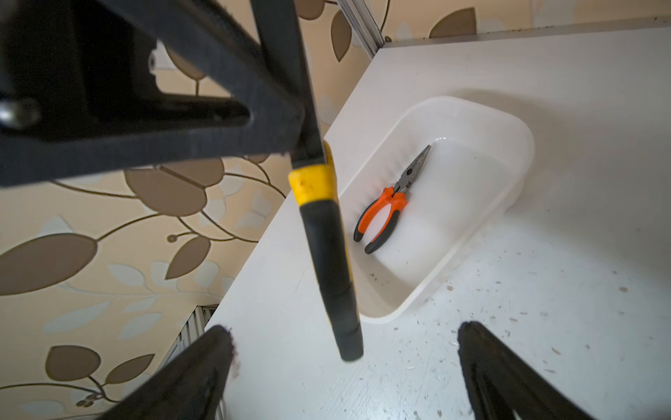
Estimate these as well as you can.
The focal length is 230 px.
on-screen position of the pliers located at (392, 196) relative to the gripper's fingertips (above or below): above
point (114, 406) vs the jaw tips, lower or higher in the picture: lower
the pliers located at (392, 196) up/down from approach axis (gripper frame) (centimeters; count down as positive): 5.0
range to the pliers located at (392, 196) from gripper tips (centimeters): 25.8
